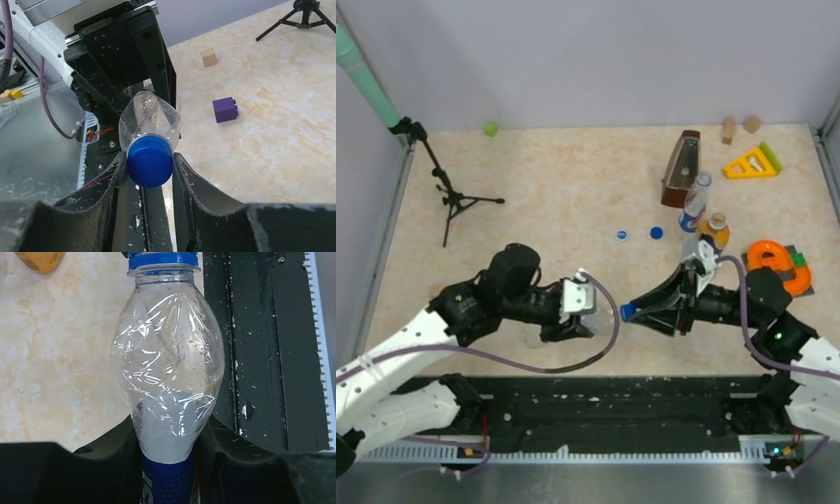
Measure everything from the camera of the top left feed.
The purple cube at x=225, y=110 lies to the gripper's right.
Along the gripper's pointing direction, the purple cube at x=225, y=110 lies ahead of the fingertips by 216mm.
